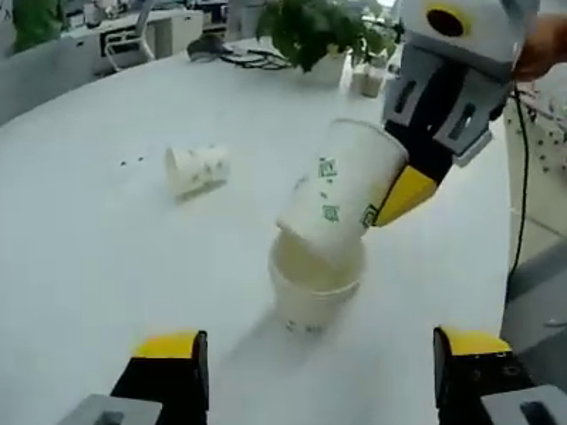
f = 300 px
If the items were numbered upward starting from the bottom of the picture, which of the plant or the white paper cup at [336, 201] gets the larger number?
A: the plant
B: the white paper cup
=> A
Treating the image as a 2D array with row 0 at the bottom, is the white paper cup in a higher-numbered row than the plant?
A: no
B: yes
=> A
